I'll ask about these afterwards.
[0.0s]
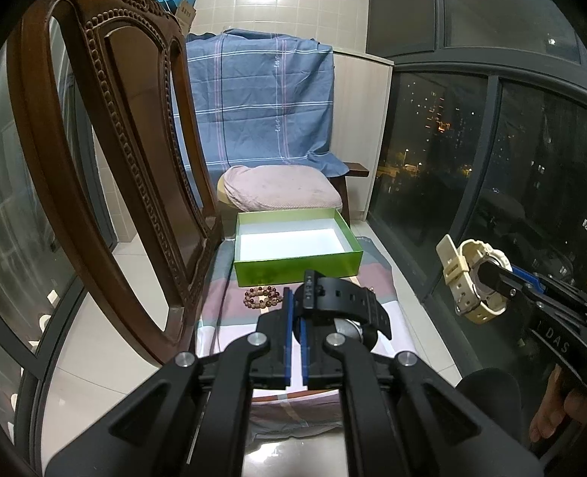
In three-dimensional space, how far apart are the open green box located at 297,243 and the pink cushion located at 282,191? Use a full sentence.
The estimated distance from the pink cushion located at 282,191 to the open green box located at 297,243 is 189mm.
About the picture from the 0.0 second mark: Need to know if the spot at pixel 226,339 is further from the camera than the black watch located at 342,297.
yes
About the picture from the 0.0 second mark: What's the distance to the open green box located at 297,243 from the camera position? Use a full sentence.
Looking through the camera, the open green box located at 297,243 is about 621mm away.
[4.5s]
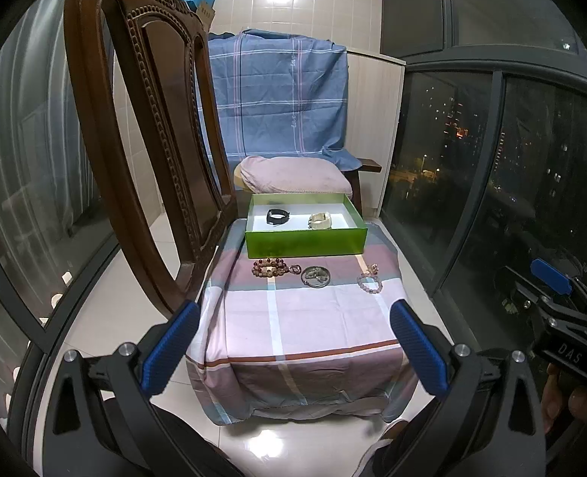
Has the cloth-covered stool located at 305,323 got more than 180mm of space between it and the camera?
yes
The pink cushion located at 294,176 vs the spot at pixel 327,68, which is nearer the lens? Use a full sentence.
Depth-wise, of the pink cushion located at 294,176 and the spot at pixel 327,68, the nearer is the pink cushion located at 294,176.
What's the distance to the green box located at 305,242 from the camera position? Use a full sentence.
The green box located at 305,242 is at a depth of 513mm.
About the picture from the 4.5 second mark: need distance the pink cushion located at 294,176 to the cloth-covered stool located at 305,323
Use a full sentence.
The segment joining the pink cushion located at 294,176 and the cloth-covered stool located at 305,323 has a length of 519mm.
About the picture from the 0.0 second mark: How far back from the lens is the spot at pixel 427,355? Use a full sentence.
Along the camera's viewing axis, the spot at pixel 427,355 is 753mm out.
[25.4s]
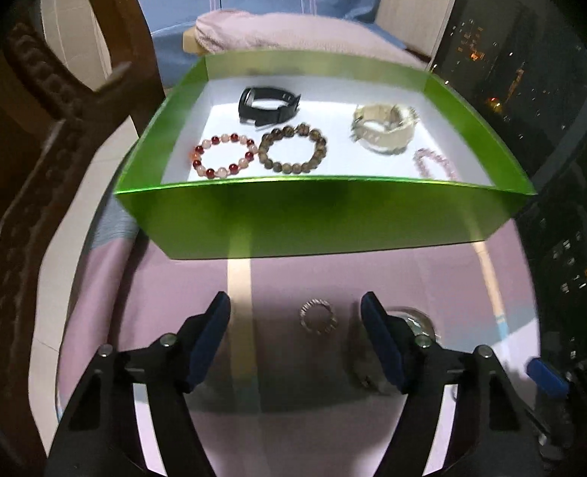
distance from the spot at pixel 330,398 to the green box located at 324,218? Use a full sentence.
The real-world distance between the spot at pixel 330,398 and the green box located at 324,218 is approximately 102mm.
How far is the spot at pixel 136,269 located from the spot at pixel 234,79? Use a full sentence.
As the crow flies, the spot at pixel 136,269 to the spot at pixel 234,79 is 221mm.
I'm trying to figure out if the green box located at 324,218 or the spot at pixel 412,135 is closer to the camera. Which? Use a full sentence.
In this photo, of the green box located at 324,218 and the spot at pixel 412,135, the one closer to the camera is the green box located at 324,218.
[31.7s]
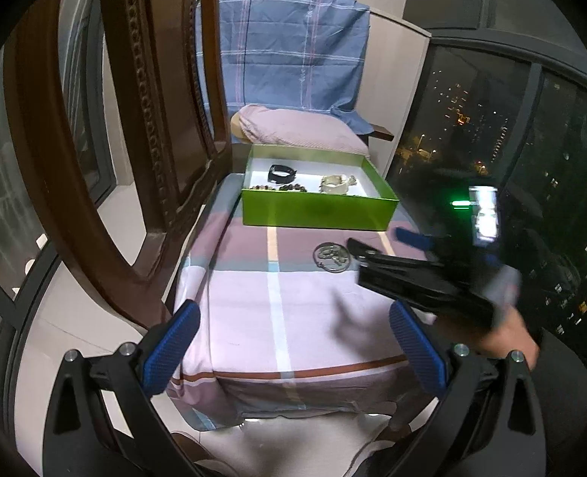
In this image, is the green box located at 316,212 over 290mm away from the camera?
yes
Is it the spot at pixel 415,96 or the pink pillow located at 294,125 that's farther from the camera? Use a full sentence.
Of the spot at pixel 415,96 and the pink pillow located at 294,125, the more remote from the camera is the spot at pixel 415,96.
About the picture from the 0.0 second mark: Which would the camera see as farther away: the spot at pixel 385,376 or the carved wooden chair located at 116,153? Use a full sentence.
For the spot at pixel 385,376 versus the carved wooden chair located at 116,153, the deeper object is the carved wooden chair located at 116,153.
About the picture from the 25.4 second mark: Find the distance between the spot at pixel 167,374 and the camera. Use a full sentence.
The range from the camera to the spot at pixel 167,374 is 58mm.
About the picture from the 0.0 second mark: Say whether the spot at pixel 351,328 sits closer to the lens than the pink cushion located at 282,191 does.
yes
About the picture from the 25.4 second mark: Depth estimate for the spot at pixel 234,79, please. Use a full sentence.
The distance between the lens and the spot at pixel 234,79 is 213mm.
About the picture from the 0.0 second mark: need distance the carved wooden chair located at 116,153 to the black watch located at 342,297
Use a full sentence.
The actual distance between the carved wooden chair located at 116,153 and the black watch located at 342,297 is close to 267mm.
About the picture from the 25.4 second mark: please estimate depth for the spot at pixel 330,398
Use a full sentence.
The range from the camera to the spot at pixel 330,398 is 109mm.
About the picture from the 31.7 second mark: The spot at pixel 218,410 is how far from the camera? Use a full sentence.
The camera is separated from the spot at pixel 218,410 by 260mm.
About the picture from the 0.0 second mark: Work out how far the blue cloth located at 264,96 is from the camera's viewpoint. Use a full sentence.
The depth of the blue cloth located at 264,96 is 1035mm.
